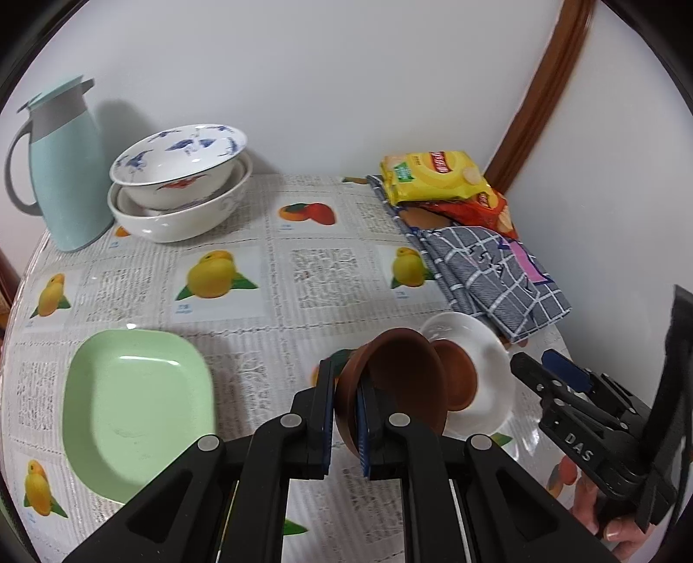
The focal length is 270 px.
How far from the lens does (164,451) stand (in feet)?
0.496

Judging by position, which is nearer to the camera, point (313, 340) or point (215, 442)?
point (215, 442)

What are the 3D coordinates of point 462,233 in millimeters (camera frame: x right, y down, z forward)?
(179, -101, 359)

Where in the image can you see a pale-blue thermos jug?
(61, 173)

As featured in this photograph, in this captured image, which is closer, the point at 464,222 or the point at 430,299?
the point at 430,299

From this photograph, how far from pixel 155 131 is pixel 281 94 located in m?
0.206

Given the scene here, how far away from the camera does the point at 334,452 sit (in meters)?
0.199

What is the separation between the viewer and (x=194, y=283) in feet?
0.814

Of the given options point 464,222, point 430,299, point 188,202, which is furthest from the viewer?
point 464,222

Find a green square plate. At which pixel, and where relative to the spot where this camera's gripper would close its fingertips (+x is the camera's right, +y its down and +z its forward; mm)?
(134, 412), offset (-172, 57, 27)

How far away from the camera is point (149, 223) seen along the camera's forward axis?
21.0 cm

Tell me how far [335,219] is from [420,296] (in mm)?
162

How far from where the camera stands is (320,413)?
0.079 metres

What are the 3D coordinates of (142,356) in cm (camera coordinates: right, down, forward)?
(-17.4, 4.8, 18.2)

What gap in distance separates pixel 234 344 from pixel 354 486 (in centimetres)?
16.5

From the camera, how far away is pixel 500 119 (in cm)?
42.6

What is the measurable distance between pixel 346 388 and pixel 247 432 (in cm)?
14.1

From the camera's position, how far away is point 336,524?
0.161m

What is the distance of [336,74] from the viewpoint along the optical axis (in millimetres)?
303
